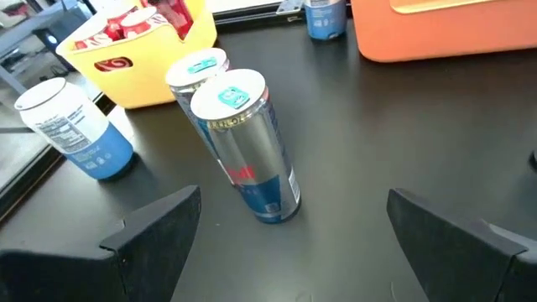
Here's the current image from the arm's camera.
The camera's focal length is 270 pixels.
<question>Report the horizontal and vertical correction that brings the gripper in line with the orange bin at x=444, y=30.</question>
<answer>Right 194 millimetres, up 84 millimetres.</answer>
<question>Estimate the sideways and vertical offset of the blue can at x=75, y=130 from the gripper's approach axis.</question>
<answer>Left 230 millimetres, down 23 millimetres.</answer>
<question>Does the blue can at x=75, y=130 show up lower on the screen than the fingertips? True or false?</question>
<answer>False.</answer>
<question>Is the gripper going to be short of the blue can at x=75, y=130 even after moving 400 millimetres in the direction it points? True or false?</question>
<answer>False.</answer>
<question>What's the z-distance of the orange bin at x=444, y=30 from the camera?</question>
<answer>318 millimetres.</answer>
